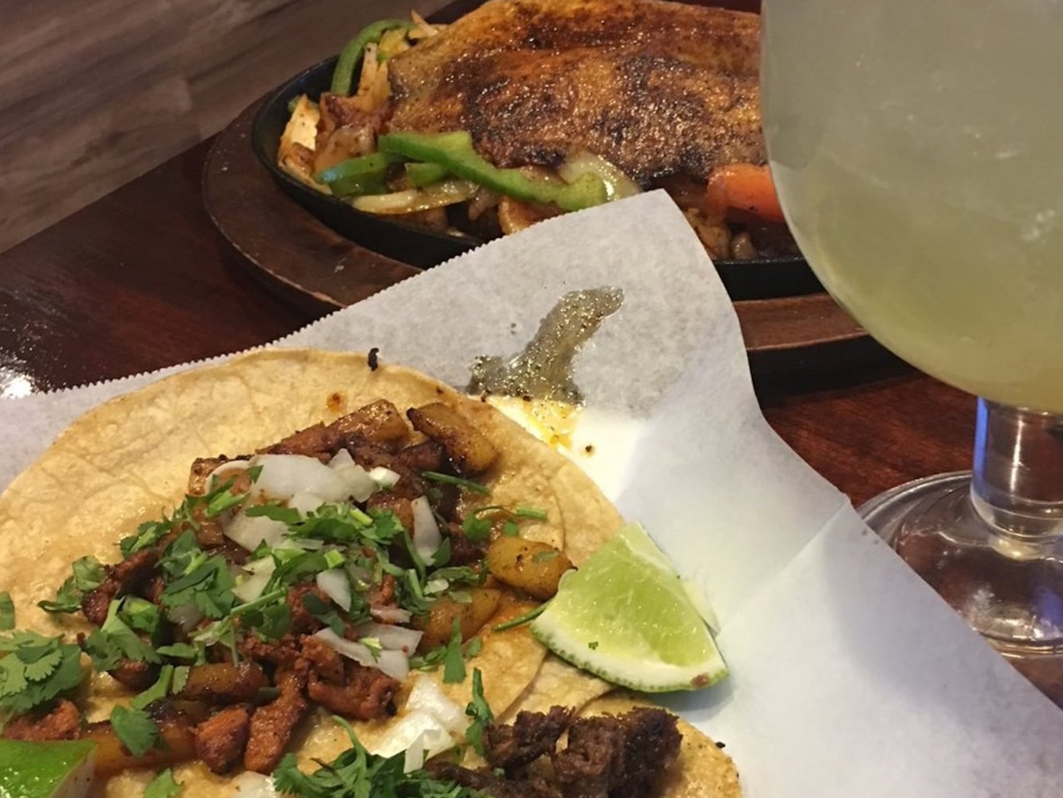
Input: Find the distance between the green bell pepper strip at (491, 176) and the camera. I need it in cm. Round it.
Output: Around 64 centimetres.
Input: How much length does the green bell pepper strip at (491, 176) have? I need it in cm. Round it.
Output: Around 7 centimetres.
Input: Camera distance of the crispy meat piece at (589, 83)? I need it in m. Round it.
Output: Around 0.66 metres.
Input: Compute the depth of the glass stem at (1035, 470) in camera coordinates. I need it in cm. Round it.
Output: Around 48 centimetres.
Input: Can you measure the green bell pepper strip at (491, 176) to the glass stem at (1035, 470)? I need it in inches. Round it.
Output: Around 9 inches.
